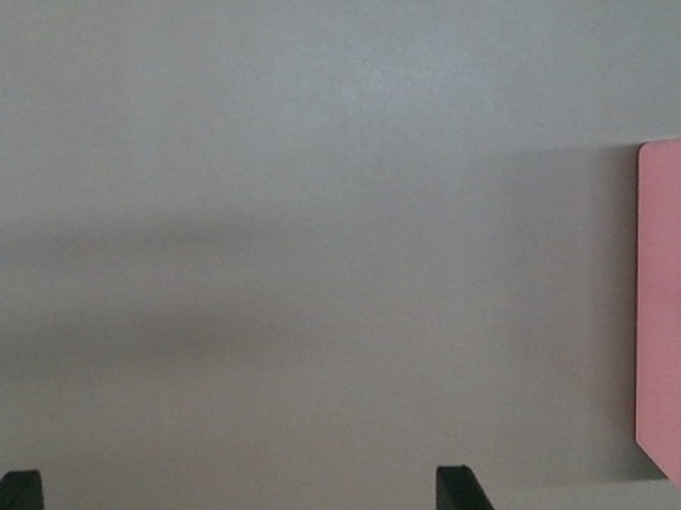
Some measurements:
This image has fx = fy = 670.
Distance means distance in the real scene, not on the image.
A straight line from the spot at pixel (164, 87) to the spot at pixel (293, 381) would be 29.7 centimeters long.
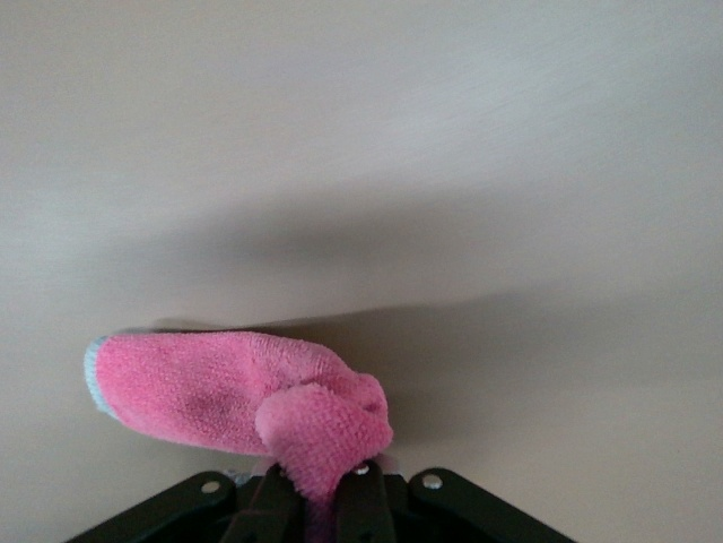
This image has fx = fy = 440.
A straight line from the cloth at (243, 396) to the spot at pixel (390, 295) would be 6.9 centimeters long.
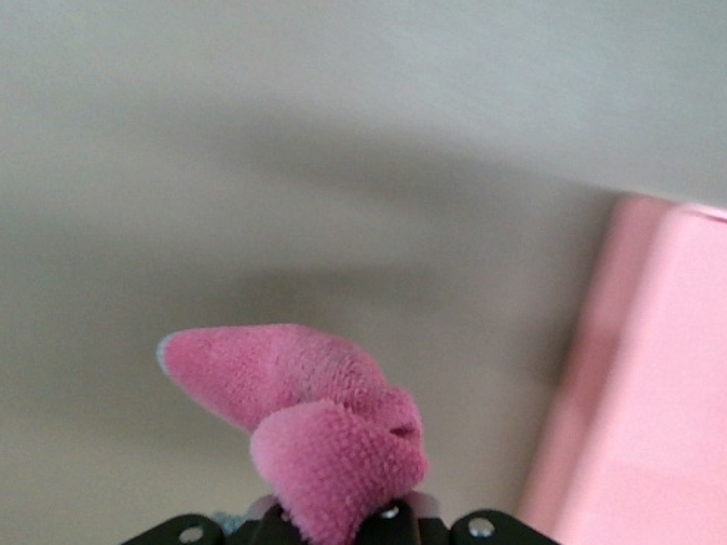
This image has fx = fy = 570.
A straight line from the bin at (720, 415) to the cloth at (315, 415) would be 35.8 centimeters long.
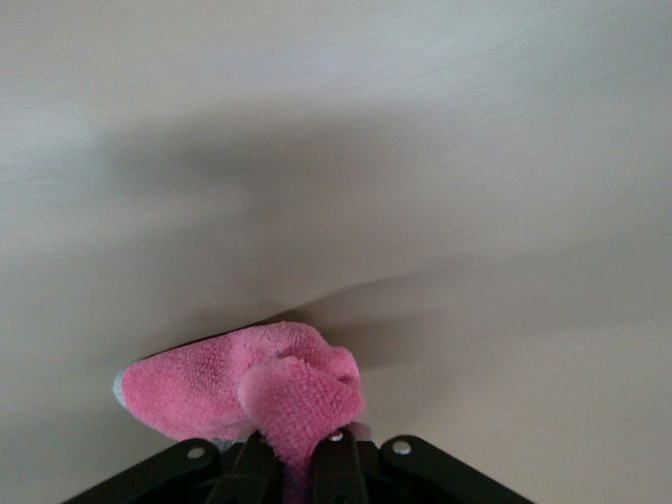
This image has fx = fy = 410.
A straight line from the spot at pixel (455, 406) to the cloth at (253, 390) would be 12.4 centimeters long.
